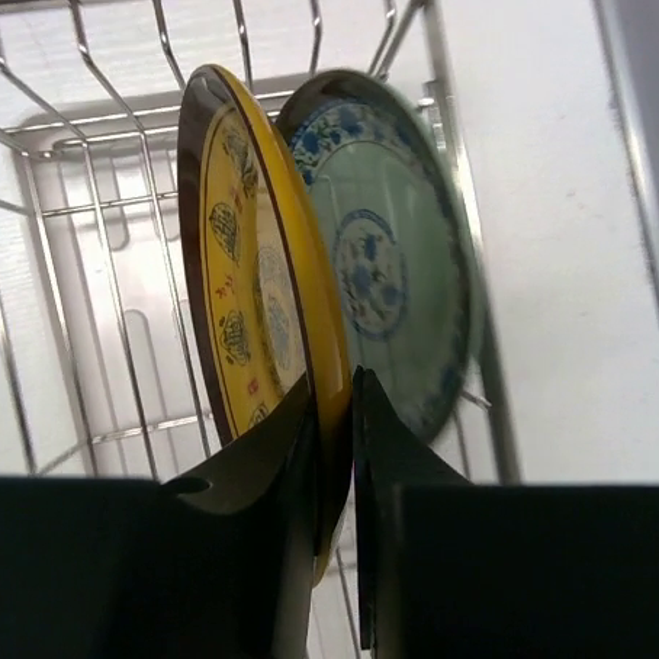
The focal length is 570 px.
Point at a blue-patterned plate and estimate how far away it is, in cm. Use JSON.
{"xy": [388, 208], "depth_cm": 21.2}
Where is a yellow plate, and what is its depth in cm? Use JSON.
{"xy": [266, 311], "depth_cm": 20.1}
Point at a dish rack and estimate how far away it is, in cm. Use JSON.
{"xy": [50, 353], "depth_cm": 30.1}
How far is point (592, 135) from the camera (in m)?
0.345
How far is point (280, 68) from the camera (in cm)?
31.0
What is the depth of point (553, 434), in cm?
34.8
